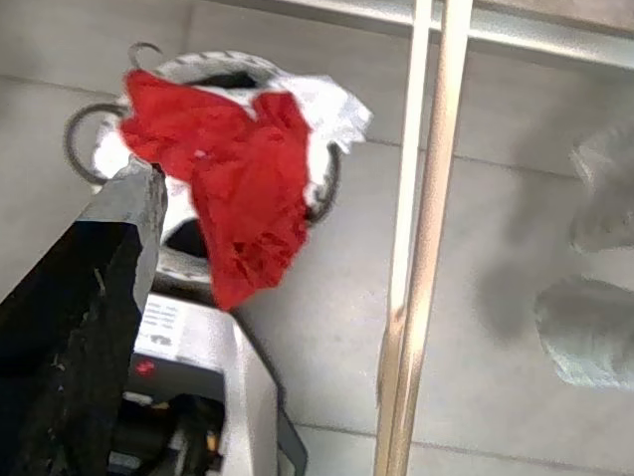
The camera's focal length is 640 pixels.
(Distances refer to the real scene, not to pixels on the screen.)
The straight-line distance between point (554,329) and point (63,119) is 1.02 m.
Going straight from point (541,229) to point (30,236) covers 1.04 m.
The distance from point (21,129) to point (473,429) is 1.10 m.
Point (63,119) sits 1.33 m from the camera.
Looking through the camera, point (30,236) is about 1.34 m away.
